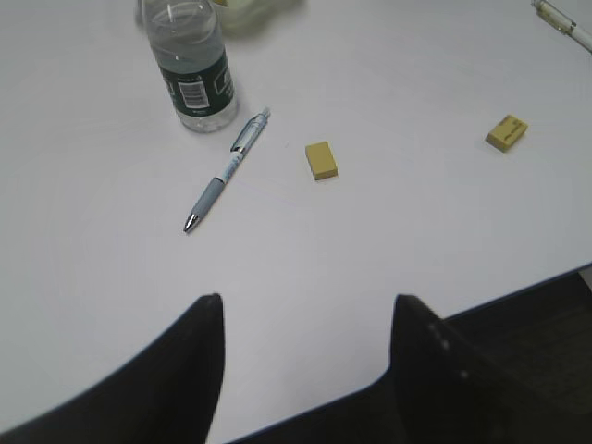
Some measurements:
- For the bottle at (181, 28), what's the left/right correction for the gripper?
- 9.2 centimeters left.
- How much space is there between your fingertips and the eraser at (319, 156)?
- 29.6 centimeters.
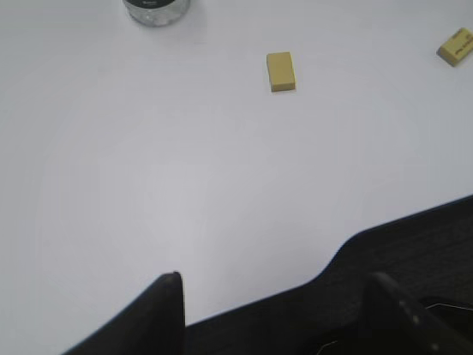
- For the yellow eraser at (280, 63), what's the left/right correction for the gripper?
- 1.2 centimeters right.
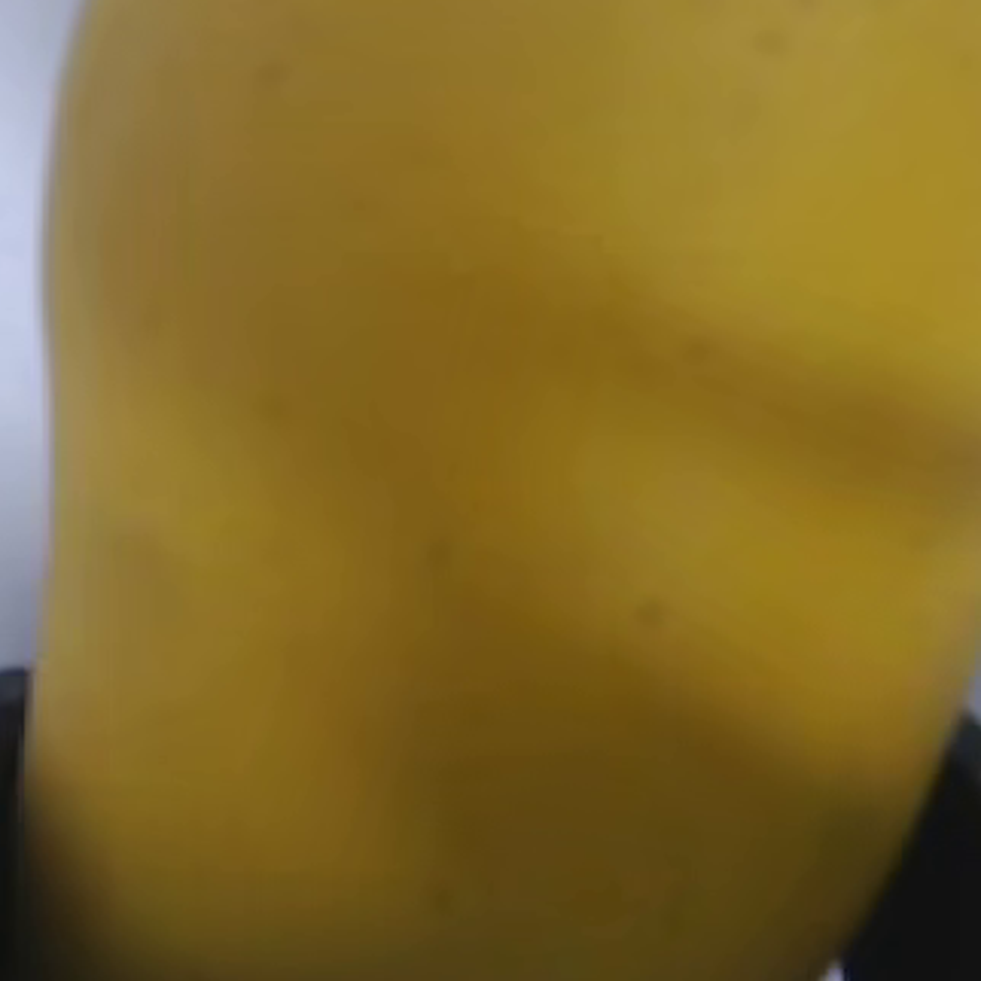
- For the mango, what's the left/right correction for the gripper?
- 0.6 centimeters right.
